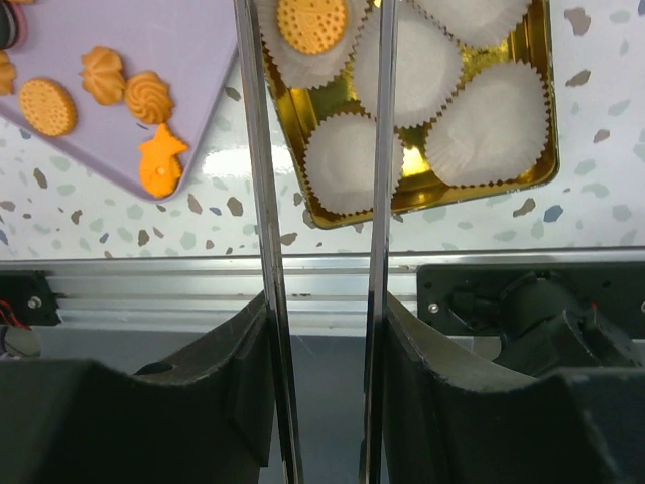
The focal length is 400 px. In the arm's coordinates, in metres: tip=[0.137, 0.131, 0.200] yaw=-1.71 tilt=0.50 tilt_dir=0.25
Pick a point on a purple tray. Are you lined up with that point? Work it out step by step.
Purple tray: at (182, 40)
Where the gripper would land: (377, 176)
Offset right in the image ≈ -0.152 m
Offset up in the image ≈ 0.101 m
Image right, in the arm's axes = (cos(yaw), sin(yaw)) = (cos(-1.71), sin(-1.71)) = (-0.139, -0.990)
Image up, in the arm's axes = (-sin(yaw), cos(yaw)) = (0.990, -0.139)
Move = offset right × image right + offset up × image up = -0.152 × (-0.139, -0.990) + 0.101 × (0.990, -0.139) = (0.121, 0.136) m
Goal = tip + move = (0.137, 0.131) + (0.121, 0.136) = (0.258, 0.267) m
Length of the move = √(0.121² + 0.136²) = 0.182 m
Lined up (within 0.02 m)? 0.182 ≥ 0.02, so no
